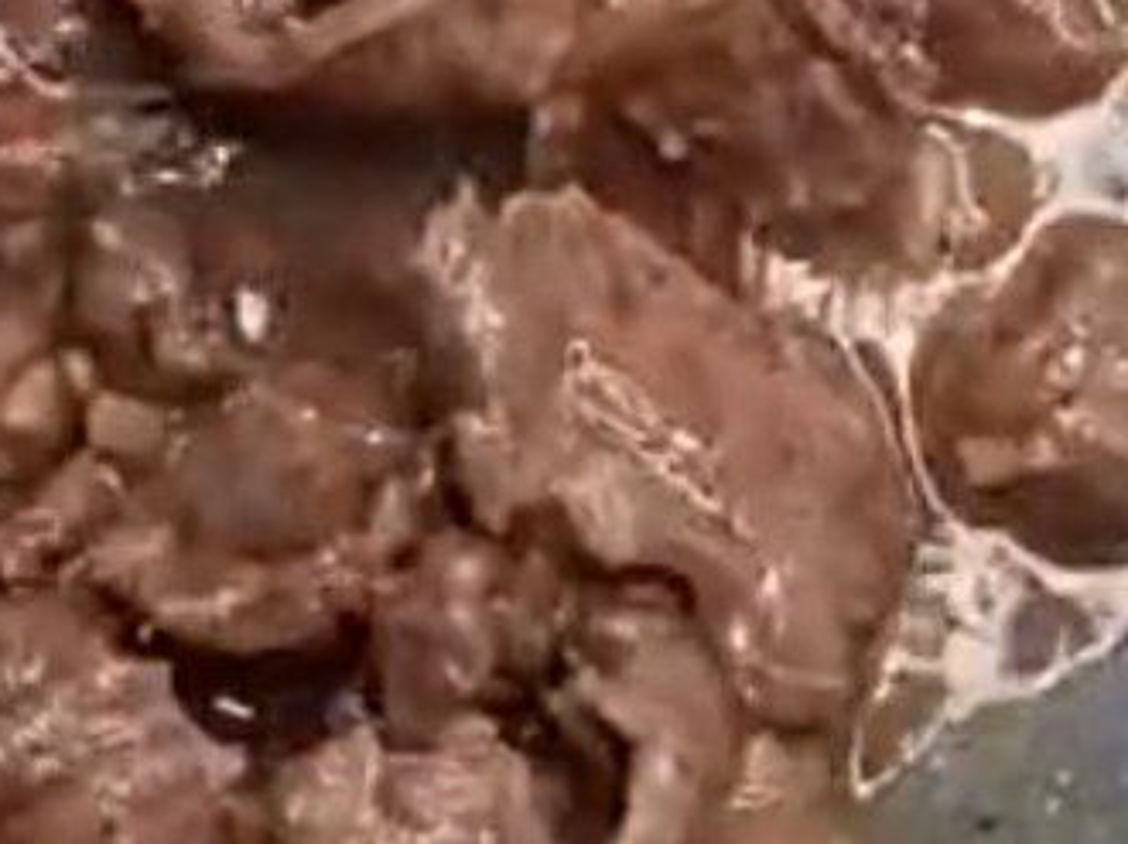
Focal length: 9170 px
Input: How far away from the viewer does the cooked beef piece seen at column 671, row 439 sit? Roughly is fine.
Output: ~64 centimeters.
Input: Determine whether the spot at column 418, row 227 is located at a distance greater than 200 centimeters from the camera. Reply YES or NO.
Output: NO.
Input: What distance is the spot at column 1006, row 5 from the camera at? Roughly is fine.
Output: ~67 centimeters.
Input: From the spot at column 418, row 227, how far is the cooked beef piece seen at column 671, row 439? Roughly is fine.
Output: ~3 centimeters.
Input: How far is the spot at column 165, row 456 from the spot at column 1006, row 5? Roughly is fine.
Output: ~7 centimeters.
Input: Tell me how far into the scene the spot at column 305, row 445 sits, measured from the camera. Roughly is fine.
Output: ~64 centimeters.
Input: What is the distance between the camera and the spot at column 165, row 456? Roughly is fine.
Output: ~65 centimeters.
